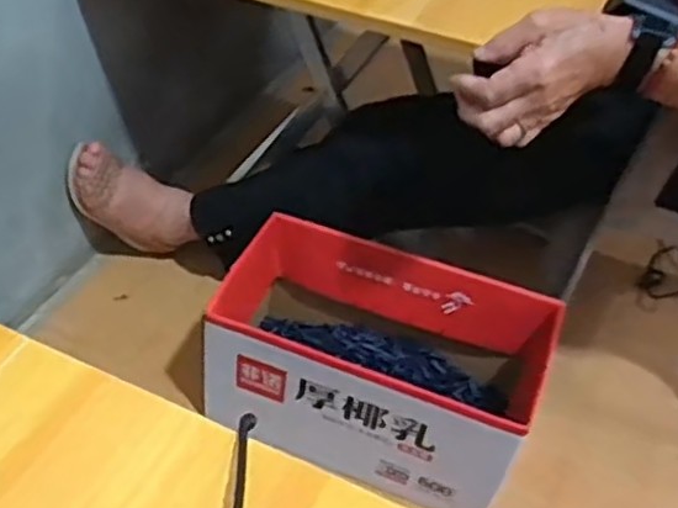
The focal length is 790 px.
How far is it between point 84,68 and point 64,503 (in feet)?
2.600

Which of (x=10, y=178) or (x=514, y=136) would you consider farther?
(x=10, y=178)

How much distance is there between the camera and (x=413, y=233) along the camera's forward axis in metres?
1.097

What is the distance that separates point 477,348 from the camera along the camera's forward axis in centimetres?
104.2

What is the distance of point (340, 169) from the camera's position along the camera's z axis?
1.085m

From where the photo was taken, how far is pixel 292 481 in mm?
397

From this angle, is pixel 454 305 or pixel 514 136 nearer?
pixel 514 136

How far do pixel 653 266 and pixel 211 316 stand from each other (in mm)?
782

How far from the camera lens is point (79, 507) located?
0.395 metres

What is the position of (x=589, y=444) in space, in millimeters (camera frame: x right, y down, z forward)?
(317, 250, 1074)

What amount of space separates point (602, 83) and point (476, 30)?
0.260 meters

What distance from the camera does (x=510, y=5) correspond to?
1013 mm

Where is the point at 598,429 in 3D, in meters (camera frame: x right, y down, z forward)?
(0.334, 0.236, 1.098)

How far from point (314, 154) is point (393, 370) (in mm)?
304

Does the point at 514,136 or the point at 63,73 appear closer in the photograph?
the point at 514,136

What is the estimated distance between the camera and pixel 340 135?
1.062 metres

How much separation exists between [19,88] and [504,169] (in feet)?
1.962

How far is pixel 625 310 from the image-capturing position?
50.58 inches

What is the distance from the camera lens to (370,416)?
91.4 cm

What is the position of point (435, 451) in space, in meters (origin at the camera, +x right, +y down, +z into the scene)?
(0.105, 0.225, 0.909)

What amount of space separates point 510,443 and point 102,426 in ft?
1.749
